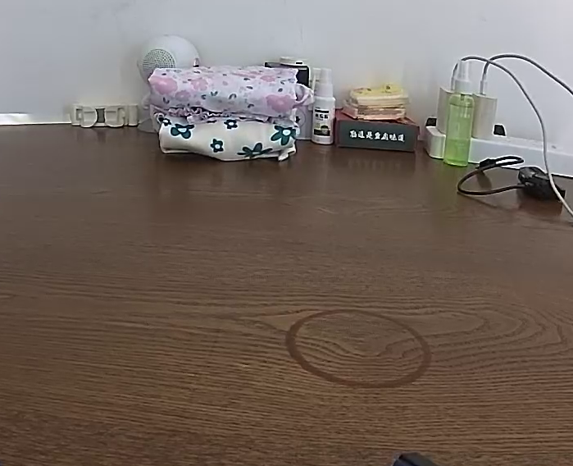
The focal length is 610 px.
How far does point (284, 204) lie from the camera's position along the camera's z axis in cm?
53.5

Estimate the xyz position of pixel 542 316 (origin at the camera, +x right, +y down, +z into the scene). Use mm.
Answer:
(166, 48, 368)

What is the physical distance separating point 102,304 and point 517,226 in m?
0.377

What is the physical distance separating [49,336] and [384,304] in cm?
19.5

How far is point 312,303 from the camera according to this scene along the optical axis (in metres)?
0.361

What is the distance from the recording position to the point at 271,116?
2.135 feet

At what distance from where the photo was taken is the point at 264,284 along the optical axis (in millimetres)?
383

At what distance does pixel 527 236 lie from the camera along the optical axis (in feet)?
1.667

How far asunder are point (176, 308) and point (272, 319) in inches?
2.17

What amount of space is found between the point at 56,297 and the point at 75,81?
1.972 ft

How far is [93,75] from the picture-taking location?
85.4 centimetres

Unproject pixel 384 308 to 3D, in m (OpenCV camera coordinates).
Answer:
(0.059, 0.044, 0.361)

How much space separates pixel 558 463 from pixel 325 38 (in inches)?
27.45

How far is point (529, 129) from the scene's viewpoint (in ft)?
2.779

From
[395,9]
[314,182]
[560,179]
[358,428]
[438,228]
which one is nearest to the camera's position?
[358,428]

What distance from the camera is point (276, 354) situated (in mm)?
304

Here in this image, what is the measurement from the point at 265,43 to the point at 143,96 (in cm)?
19.2

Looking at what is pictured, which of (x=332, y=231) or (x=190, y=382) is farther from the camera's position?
(x=332, y=231)

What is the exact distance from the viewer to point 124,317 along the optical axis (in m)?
0.330

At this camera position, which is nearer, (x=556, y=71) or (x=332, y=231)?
(x=332, y=231)

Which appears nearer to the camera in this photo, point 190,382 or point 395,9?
point 190,382

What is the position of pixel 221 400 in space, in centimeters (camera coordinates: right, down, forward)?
(-2.8, 7.5, 26.6)

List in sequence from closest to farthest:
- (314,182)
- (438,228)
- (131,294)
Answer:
1. (131,294)
2. (438,228)
3. (314,182)
